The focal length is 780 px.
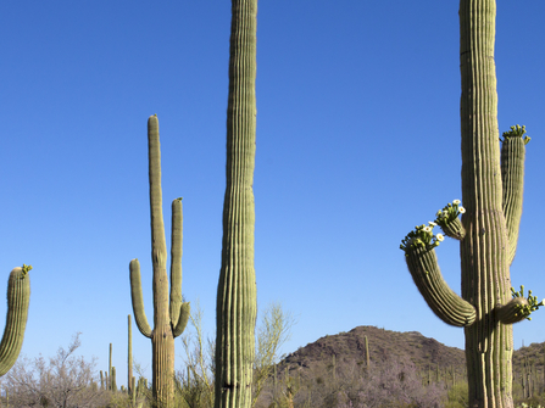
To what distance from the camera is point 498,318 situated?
7216 mm

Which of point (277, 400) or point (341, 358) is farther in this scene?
point (341, 358)

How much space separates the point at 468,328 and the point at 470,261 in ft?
2.17

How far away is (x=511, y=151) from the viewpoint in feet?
26.7

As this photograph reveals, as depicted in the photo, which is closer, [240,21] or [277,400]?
[240,21]

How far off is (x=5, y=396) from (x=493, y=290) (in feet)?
72.0

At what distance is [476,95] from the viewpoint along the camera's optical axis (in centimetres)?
799

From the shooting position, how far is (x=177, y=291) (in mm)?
13839

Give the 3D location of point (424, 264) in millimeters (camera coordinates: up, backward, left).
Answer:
(-547, -6866, -1370)

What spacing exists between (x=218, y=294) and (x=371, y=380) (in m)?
27.7

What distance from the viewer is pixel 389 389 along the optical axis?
3512 centimetres

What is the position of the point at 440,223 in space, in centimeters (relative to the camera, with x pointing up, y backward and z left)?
(-19, -740, -163)

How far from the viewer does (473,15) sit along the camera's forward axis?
27.1 feet

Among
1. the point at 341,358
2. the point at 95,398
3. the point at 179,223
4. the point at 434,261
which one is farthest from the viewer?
the point at 341,358

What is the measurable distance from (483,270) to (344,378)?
31415 mm

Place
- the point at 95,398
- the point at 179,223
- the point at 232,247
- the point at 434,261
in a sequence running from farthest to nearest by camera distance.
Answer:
the point at 95,398 → the point at 179,223 → the point at 232,247 → the point at 434,261

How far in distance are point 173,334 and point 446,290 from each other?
7605mm

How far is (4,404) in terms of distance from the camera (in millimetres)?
24088

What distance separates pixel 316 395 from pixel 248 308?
86.7ft

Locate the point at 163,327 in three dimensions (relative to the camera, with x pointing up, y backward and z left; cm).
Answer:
(-215, -1355, 187)

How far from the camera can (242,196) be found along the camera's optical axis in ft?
33.4

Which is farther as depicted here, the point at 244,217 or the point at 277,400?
the point at 277,400

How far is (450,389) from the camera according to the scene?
32836 mm
